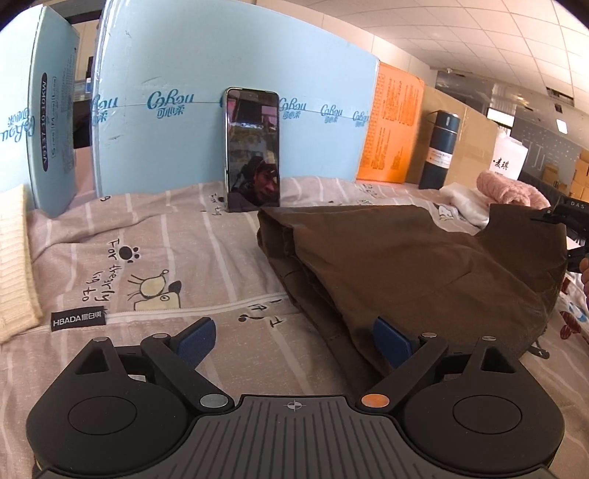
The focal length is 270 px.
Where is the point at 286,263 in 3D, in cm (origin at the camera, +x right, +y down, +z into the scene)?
(-0.7, 0.8, 20.9)

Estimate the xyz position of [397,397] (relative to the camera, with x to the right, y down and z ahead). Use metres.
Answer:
(0.026, 0.037, 0.061)

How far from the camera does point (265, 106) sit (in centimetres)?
30.6

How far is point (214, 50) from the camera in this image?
239 millimetres

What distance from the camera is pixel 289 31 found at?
28.2 cm

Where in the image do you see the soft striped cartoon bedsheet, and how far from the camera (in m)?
(147, 258), 0.215 m

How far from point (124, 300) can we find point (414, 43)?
568.4 cm

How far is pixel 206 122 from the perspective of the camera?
282 mm

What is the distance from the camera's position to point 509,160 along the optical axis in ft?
2.60

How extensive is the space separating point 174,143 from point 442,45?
205.24 inches

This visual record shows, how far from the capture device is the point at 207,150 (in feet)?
0.99

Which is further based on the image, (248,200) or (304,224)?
(248,200)

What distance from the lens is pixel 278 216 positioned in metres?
0.22

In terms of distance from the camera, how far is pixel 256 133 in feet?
1.01

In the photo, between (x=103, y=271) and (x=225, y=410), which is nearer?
(x=225, y=410)

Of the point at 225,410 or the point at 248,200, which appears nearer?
the point at 225,410

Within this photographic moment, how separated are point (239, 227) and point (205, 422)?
24.5cm

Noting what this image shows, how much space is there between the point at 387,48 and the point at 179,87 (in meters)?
5.74
